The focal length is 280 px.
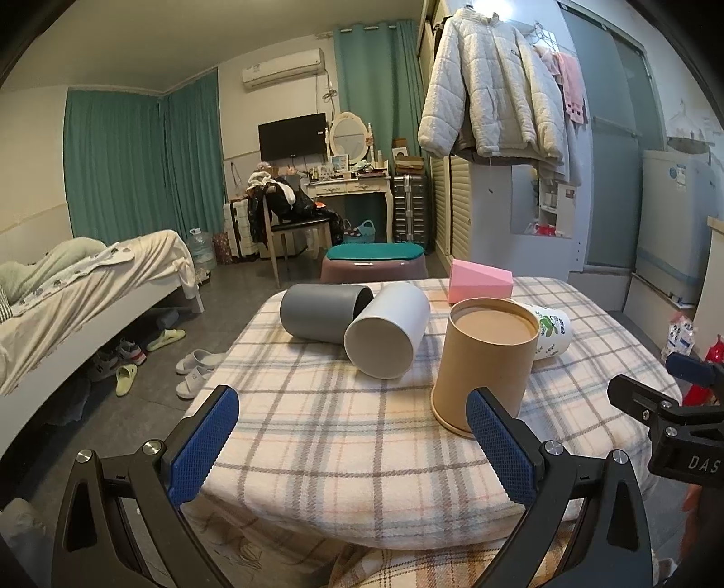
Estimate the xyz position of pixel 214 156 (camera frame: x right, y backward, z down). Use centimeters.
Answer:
(-162.7, -265.8, -182.0)

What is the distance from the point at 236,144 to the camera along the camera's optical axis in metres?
2.545

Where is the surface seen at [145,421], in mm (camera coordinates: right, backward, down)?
(-831, -826, 448)

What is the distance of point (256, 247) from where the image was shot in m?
2.667

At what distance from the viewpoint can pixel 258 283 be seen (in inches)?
82.26

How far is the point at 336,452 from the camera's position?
0.197 meters

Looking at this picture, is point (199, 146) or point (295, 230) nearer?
point (295, 230)

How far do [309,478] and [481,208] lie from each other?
4.116 feet

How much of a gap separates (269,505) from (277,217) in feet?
6.325

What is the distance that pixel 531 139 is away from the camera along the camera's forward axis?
2.439 feet

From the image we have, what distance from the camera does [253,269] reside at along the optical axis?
96.75 inches

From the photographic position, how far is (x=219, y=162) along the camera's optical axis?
2687 mm

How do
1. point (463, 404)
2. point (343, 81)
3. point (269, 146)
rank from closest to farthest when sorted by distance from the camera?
point (463, 404) → point (343, 81) → point (269, 146)

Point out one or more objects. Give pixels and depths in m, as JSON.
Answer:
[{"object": "desk", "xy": [317, 434], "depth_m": 0.216}]

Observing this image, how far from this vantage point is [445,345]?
0.668 feet

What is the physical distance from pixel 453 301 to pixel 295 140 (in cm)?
273.1

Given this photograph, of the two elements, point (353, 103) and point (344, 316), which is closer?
point (344, 316)

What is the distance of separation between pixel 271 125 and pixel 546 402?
3105 millimetres
